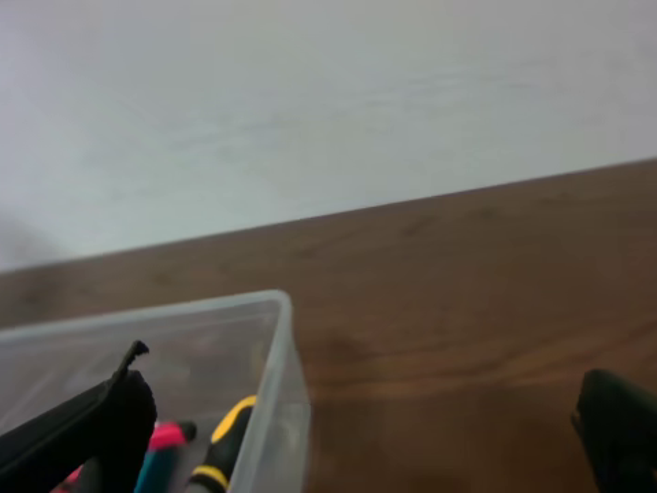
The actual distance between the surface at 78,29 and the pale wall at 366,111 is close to 362 millimeters.
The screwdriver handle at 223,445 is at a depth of 283 millimeters.
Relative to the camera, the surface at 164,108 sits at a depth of 592 millimeters.
